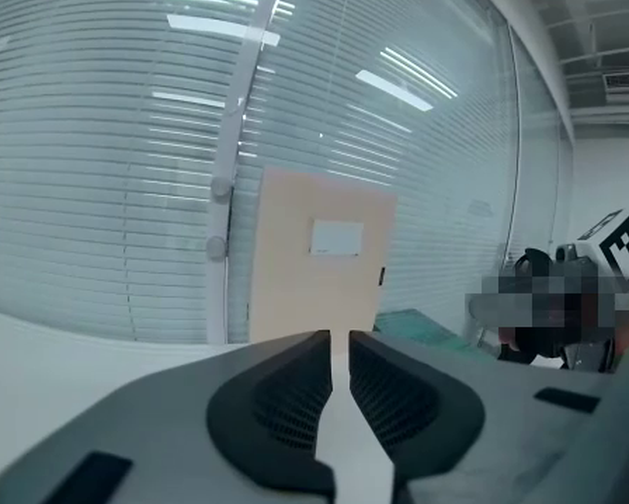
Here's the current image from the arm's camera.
Work out how far point column 216, row 61 is from the board at column 320, row 271. Round it. Reply in plain English.
Answer: Estimated: 41 centimetres.
Work out how far point column 500, row 159 is from the camera's viewpoint. Round it. Reply in plain English.
Answer: Approximately 60 centimetres.
what is distance of the board at column 320, row 271 to the camera
Round it. Reply in plain English.
Answer: It's 34 centimetres away.
Can you tell if point column 200, row 83 is more than 20 centimetres away from the camera?
Answer: yes
How long would a straight line from point column 200, row 83 to point column 233, row 223 be? Round it. Reply in plain English.
Answer: They're about 25 centimetres apart.
Please report the distance between the lens and point column 216, row 61. Round it. Reply in plain English.
Answer: Maybe 27 centimetres.
What is the Euclidean distance between point column 500, row 159 and point column 212, row 282? Round it. Reply in plain English.
Answer: Roughly 103 centimetres in a straight line.
